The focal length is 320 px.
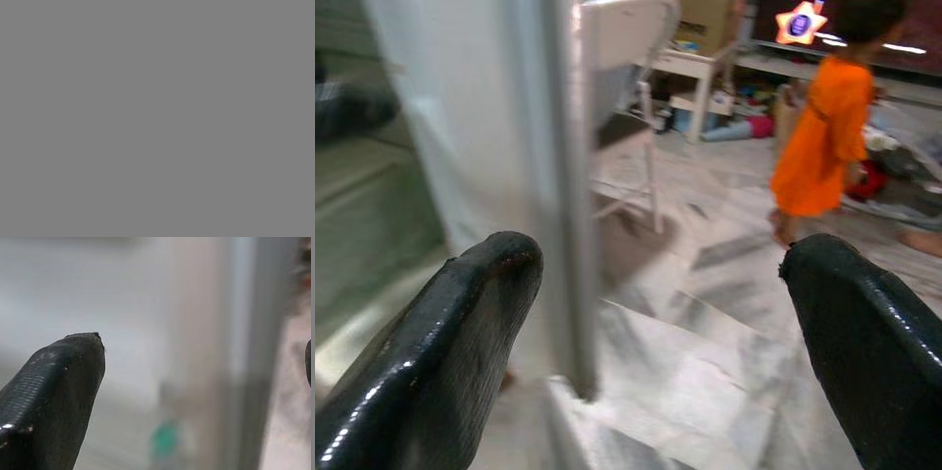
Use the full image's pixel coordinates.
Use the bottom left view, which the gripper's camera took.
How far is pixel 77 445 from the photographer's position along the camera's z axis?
0.281 feet

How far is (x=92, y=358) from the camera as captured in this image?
0.305 ft

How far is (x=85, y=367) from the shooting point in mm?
87

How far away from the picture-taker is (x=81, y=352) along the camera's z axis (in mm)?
85

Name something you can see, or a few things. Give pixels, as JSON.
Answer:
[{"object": "green cap", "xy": [164, 441]}, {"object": "bottle", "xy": [164, 461]}]

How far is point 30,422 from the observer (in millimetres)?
63

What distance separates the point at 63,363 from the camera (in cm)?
7.7

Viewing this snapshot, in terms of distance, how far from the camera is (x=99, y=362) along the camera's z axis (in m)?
0.101

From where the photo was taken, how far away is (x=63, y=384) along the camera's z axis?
0.241 feet
